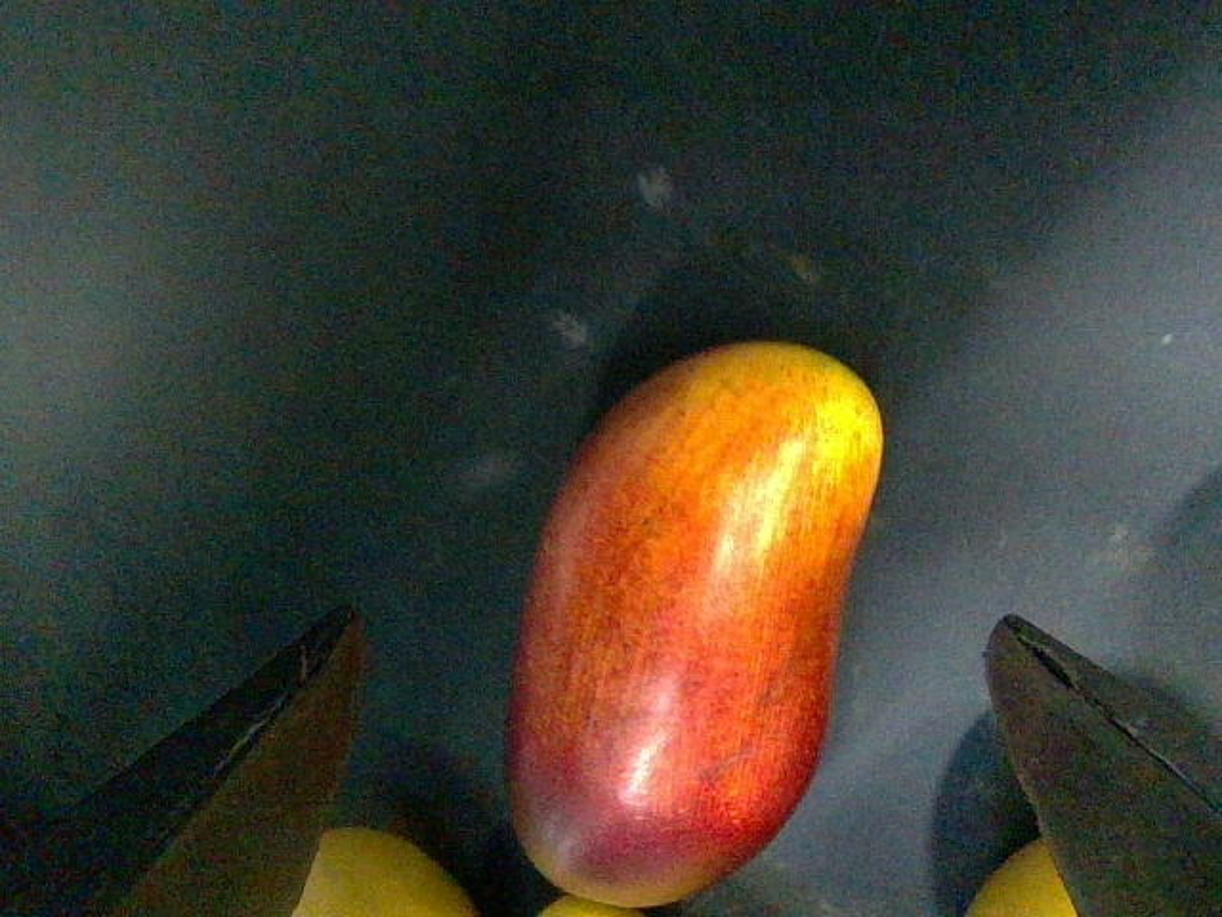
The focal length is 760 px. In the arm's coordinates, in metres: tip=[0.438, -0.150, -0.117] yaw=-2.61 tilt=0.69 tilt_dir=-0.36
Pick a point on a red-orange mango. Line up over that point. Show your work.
Red-orange mango: at (688, 621)
Going straight down, the gripper lands at: (732, 607)
Error right in the picture ≈ -0.006 m
Error up in the picture ≈ -0.003 m
Picture right, in the arm's axes = (cos(yaw), sin(yaw)) = (cos(-2.61), sin(-2.61)) = (-0.862, -0.507)
Picture up, in the arm's axes = (-sin(yaw), cos(yaw)) = (0.507, -0.862)
Move = error right * picture right + error up * picture up = -0.006 * (-0.862, -0.507) + (-0.003) * (0.507, -0.862) = (0.004, 0.006) m
New position = tip + move = (0.438, -0.150) + (0.004, 0.006) = (0.442, -0.144) m
Distance to move = sqrt(0.004^2 + 0.006^2) = 0.007 m
Lined up before the move (within 0.02 m)? 0.007 < 0.02, so yes
